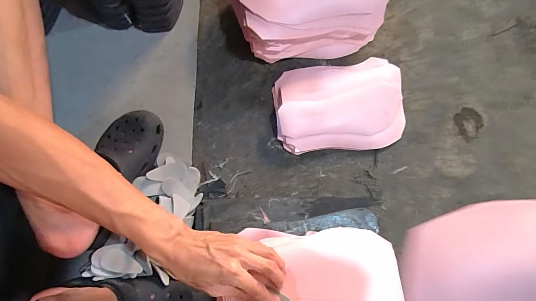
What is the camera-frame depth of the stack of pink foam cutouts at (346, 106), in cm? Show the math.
Opposite edges: (273, 106), (403, 106)
Physical span across the line of sight ~ 26.4 cm
Apparent span = 403 - 273 = 130 px
Focal length ~ 290 px
Depth = focal length * physical span / apparent span = 290 * 26.4 / 130 = 58.9 cm
